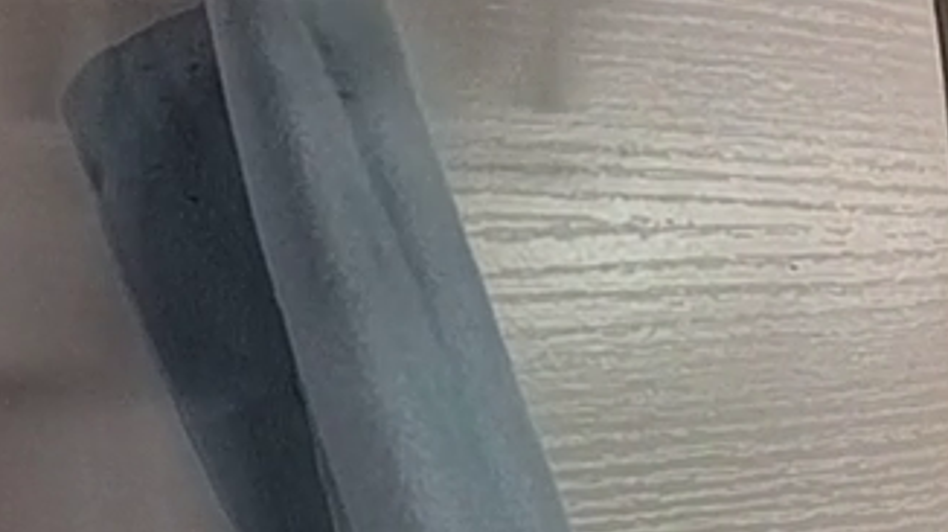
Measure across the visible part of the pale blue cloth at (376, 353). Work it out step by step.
Real span ≈ 4.4 cm
Opposite edges: (185, 415), (493, 316)
Apparent span = √((493 − 185)² + (415 − 316)²) = 324 px
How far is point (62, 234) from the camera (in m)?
0.13
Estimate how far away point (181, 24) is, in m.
0.13
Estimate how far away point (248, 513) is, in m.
0.13
